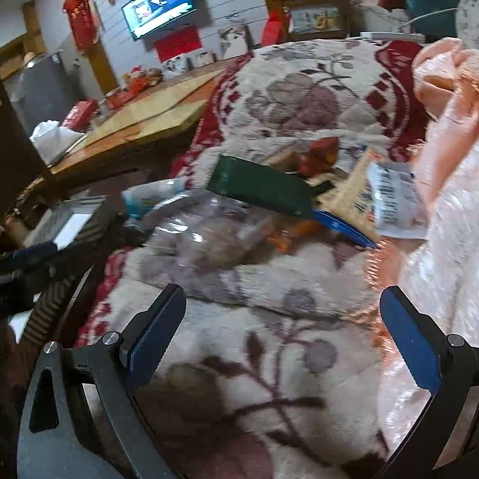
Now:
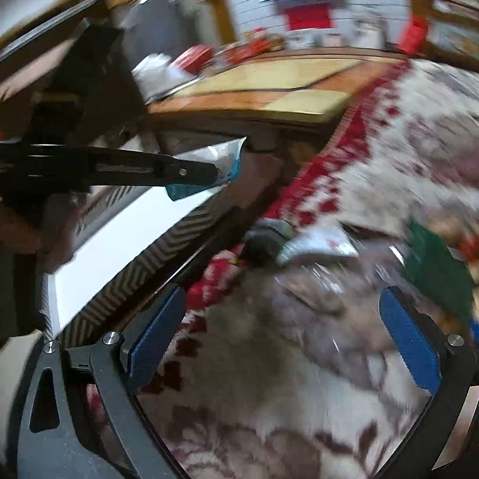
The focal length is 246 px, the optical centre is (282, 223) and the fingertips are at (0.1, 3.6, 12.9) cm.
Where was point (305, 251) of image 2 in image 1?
[153, 211]
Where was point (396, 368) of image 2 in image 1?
[249, 275]
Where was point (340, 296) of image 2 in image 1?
[184, 233]
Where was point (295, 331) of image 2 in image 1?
[163, 275]
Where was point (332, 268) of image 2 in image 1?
[175, 216]
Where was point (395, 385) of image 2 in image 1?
[256, 290]
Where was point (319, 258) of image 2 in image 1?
[163, 212]
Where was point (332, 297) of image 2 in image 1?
[180, 237]
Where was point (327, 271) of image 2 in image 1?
[172, 219]
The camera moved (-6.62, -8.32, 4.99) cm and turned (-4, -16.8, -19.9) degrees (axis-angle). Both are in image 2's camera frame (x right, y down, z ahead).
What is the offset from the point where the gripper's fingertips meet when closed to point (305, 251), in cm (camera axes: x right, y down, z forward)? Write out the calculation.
In image 1: (153, 211)
Lens distortion: too large to triangulate
Depth ≈ 19.7 cm
Right of the camera = (x - centre x) * depth / focal length = (305 - 282) * 19.7 / 246 = 1.8 cm
Down from the camera = (y - centre y) * depth / focal length = (251 - 223) * 19.7 / 246 = 2.2 cm
Offset = (right, down, depth) - fingertips = (1.8, 2.2, 19.7) - (0.1, 3.6, 12.9) = (1.7, -1.4, 6.8) cm
Between the fingers? no
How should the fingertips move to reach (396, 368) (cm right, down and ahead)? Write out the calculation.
In image 1: (249, 275)
Lens distortion: too large to triangulate
Depth ≈ 14.6 cm
Right of the camera ≈ 8.5 cm
Down from the camera ≈ 10.9 cm
Offset = (right, down, depth) - fingertips = (8.5, 10.9, 14.6) - (0.1, 3.6, 12.9) = (8.4, 7.3, 1.7) cm
Between the fingers? no
